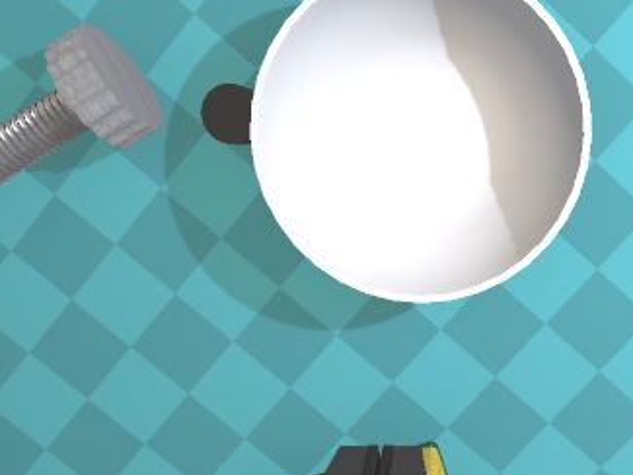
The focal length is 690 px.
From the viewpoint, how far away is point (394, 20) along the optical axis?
288mm

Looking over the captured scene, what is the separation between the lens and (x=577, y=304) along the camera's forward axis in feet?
0.993

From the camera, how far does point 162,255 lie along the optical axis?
0.336 m

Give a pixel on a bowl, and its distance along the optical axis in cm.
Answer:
(421, 127), 30.3 cm

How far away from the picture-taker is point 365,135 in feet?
1.010

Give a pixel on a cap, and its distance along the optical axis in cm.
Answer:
(228, 113), 30.5 cm

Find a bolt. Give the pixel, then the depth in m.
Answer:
(47,123), 0.303 m

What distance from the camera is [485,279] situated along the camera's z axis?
0.269 metres

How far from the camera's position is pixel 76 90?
284 millimetres

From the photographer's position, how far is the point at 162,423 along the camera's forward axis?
34.7cm

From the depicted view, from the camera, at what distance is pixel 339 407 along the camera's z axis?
330mm
